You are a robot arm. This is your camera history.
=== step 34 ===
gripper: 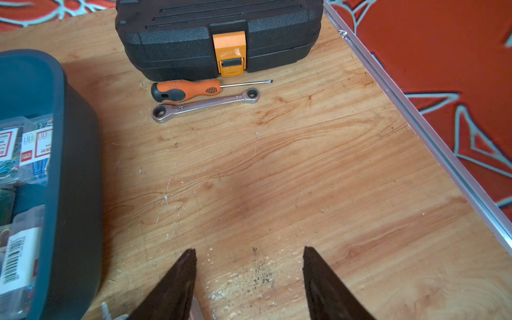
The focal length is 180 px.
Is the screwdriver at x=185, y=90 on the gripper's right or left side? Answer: left
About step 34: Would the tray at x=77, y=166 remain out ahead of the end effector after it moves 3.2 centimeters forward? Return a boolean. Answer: true
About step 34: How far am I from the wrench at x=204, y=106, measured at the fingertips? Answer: 18.8 centimeters
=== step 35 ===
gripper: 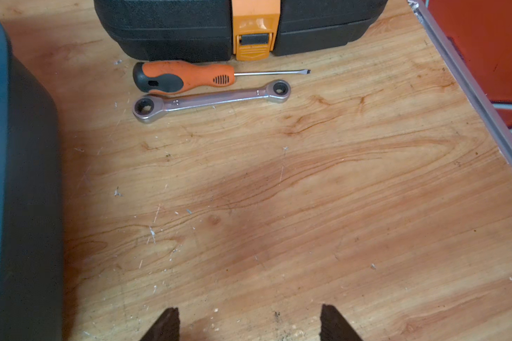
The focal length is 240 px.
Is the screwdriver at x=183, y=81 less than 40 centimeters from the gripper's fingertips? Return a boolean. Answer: true
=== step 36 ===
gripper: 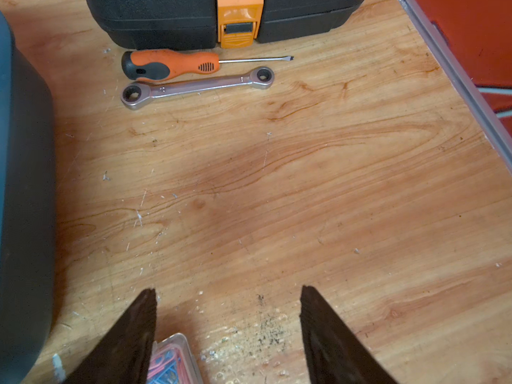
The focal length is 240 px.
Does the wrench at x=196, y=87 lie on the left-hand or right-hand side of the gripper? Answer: left
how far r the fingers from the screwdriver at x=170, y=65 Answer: 18.1 centimeters
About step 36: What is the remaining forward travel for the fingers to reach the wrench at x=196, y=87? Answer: 16.3 centimeters
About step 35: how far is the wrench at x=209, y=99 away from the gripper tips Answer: 17.2 centimeters
